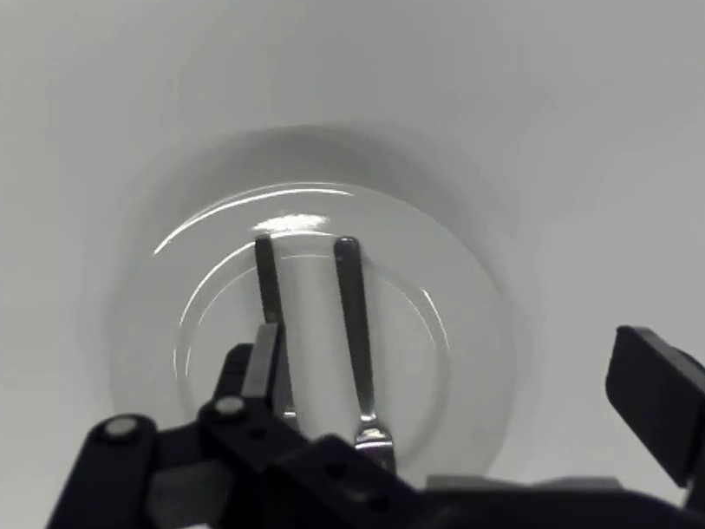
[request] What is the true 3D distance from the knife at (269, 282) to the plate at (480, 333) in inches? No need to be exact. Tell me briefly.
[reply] I'd say 5 in.
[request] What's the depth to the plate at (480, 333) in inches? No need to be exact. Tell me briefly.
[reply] That's 15 in.
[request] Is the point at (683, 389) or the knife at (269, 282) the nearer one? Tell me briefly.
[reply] That would be the point at (683, 389).
